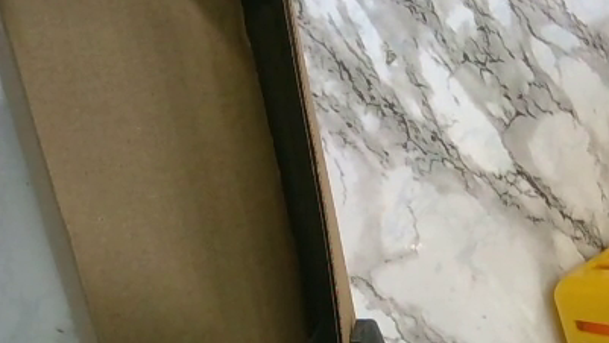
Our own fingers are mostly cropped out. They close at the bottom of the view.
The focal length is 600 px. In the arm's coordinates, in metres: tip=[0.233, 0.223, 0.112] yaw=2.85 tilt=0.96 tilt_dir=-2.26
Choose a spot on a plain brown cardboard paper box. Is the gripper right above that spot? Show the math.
Plain brown cardboard paper box: at (155, 81)
Going straight down, the gripper lands at: (234, 298)
Offset right in the picture ≈ -0.045 m
Offset up in the picture ≈ 0.056 m
Picture right, in the arm's axes = (cos(yaw), sin(yaw)) = (cos(2.85), sin(2.85)) = (-0.958, 0.287)
Picture up, in the arm's axes = (-sin(yaw), cos(yaw)) = (-0.287, -0.958)
Move = offset right × picture right + offset up × picture up = -0.045 × (-0.958, 0.287) + 0.056 × (-0.287, -0.958) = (0.027, -0.067) m
Goal = tip + move = (0.233, 0.223) + (0.027, -0.067) = (0.260, 0.156) m
Length of the move = √(0.027² + (-0.067)²) = 0.072 m
Lined up (within 0.02 m)? 0.072 ≥ 0.02, so no
